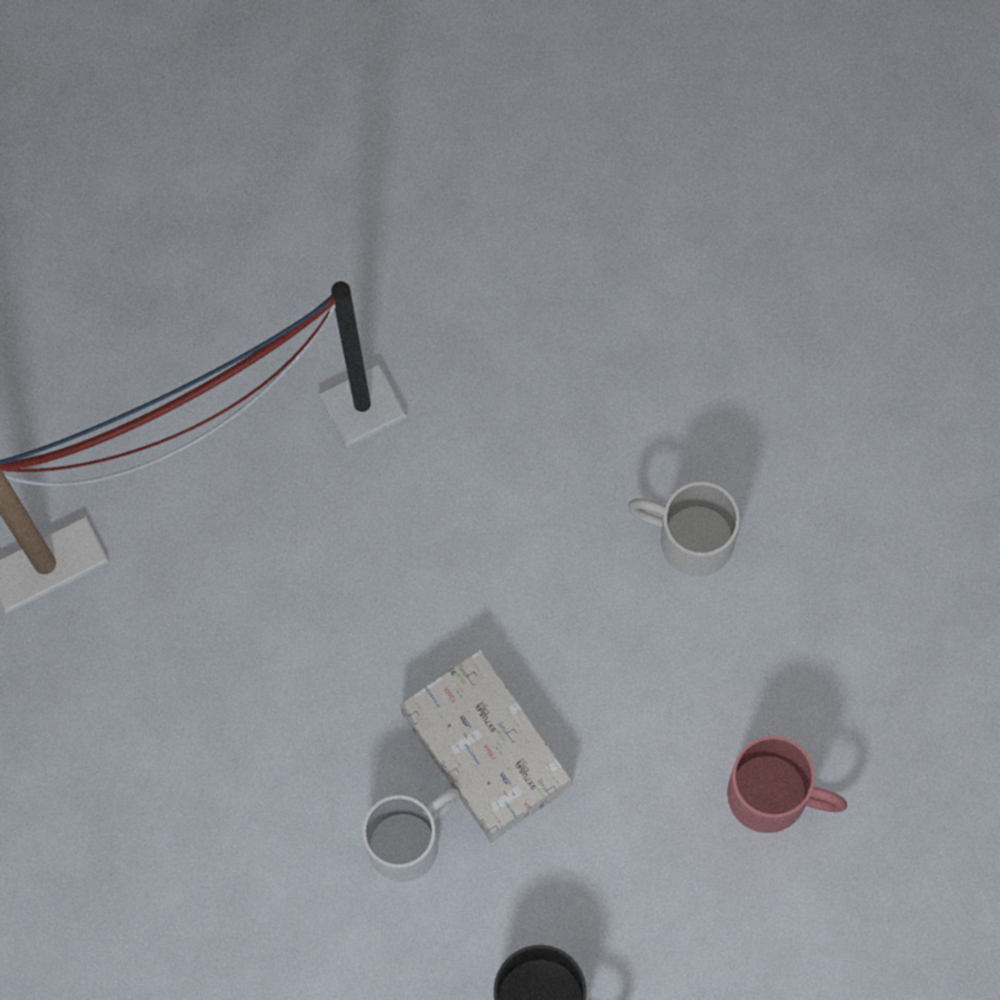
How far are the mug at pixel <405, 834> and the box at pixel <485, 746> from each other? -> 0.12 m
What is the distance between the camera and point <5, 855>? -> 3.65 m
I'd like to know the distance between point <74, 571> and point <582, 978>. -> 0.64 m
